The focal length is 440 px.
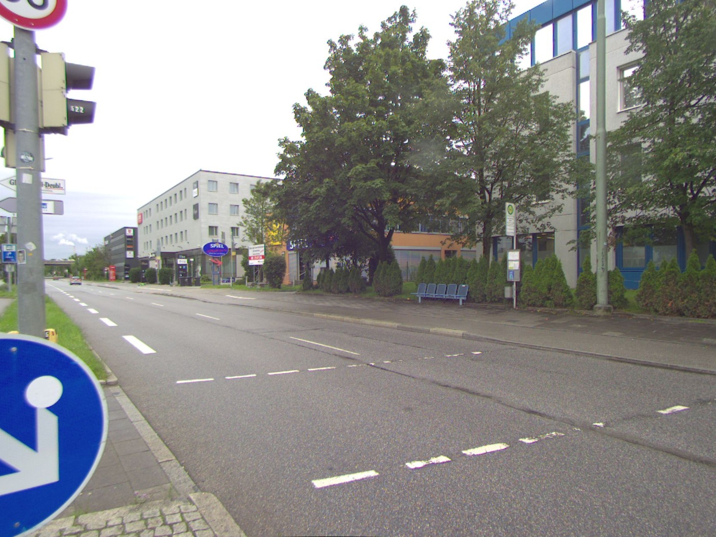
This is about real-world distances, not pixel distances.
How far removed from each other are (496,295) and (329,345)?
9264 mm

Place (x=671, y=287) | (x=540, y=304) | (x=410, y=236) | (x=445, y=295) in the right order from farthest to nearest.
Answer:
(x=410, y=236) > (x=445, y=295) > (x=540, y=304) > (x=671, y=287)

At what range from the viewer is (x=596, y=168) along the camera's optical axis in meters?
13.2

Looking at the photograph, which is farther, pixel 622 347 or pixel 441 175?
pixel 441 175

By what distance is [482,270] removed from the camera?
16.8 m

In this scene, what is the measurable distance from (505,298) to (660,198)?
17.9 ft

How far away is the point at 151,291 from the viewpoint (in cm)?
150

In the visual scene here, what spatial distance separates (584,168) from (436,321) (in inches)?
280

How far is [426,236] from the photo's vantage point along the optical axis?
42.3 meters

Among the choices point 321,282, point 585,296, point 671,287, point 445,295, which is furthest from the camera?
point 321,282

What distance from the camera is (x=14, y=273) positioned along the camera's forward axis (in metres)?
3.22

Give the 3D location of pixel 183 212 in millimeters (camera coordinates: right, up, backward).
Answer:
(-26932, 8366, -66735)

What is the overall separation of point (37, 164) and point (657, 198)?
14.2m

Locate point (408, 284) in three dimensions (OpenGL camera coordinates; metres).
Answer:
(2.88, -0.87, -25.71)

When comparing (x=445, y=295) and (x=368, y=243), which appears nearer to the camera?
(x=445, y=295)

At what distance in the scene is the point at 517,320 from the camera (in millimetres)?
12477

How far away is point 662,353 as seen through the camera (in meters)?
8.24

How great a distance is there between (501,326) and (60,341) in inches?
383

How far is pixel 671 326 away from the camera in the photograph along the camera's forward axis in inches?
418

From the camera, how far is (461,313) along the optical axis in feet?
47.5

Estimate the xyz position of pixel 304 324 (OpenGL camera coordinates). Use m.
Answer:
(-1.59, -1.60, -13.05)

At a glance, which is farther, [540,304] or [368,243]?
[368,243]

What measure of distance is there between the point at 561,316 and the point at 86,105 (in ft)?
43.1
